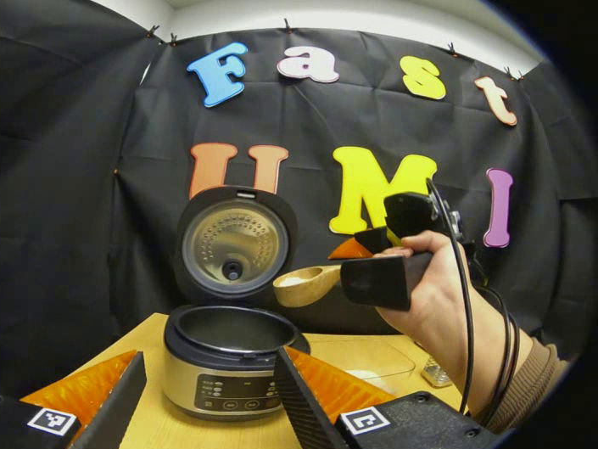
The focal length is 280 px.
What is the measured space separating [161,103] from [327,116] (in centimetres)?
60.8

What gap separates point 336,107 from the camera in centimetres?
80.5

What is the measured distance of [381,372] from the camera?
0.524 meters

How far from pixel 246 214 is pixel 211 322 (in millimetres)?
218

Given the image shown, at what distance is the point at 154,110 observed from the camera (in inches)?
31.96

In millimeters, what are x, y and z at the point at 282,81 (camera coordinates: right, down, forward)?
(-19, -564, 827)

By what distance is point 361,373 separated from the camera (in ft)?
1.702

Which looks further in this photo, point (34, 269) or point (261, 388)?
point (34, 269)

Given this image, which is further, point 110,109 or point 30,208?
point 110,109

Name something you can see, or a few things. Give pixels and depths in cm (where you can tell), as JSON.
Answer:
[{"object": "wooden spoon", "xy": [307, 284]}, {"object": "rice cooker", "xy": [222, 365], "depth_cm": 25.7}]

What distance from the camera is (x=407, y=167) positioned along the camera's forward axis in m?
0.769

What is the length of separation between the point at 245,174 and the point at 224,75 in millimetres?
465

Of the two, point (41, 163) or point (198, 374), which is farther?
point (41, 163)

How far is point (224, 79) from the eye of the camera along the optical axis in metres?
0.833

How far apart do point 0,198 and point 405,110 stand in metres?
1.298

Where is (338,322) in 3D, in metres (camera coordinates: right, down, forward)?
(0.136, 0.334, 0.778)

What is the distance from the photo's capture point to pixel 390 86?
80.0 centimetres

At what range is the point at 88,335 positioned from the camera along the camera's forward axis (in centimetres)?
64.3
